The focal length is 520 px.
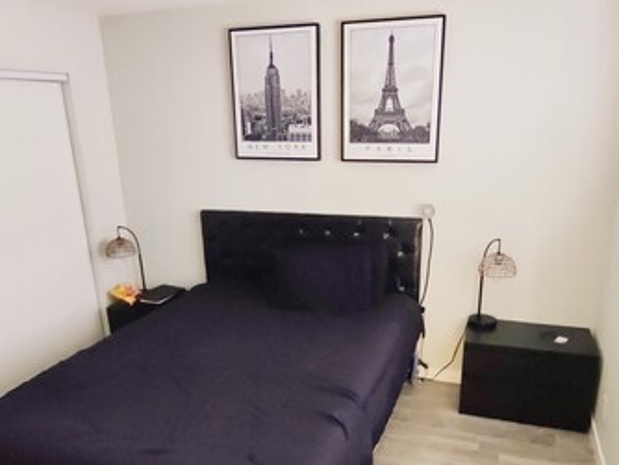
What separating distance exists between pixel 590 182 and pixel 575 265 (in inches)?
18.6

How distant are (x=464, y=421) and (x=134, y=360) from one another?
183 centimetres

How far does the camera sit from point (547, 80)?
287cm

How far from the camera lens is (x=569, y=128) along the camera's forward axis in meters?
2.87

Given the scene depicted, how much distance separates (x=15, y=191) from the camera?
3.16m

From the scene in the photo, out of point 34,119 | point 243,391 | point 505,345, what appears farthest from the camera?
point 34,119

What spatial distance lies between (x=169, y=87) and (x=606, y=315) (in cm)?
304

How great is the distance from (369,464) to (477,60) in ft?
7.24

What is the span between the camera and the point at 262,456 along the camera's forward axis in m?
1.73

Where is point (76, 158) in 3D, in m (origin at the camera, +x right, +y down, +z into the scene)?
(-1.54, -0.47, 3.59)

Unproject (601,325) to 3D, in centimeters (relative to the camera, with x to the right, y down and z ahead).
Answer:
(163, 53, 282)

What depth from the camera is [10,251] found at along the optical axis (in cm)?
313

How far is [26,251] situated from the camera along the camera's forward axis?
324cm

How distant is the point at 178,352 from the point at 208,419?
66cm

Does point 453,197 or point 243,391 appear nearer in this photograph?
point 243,391

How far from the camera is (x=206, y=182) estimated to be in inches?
146

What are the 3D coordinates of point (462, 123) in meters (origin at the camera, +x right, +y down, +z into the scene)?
(0.88, -0.60, 3.04)

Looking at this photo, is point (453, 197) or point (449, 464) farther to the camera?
point (453, 197)

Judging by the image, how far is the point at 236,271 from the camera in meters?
3.70

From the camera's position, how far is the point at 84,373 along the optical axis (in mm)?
2367

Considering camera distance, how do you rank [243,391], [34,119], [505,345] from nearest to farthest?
[243,391] < [505,345] < [34,119]

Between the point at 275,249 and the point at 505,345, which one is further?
the point at 275,249

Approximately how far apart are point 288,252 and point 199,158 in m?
1.01
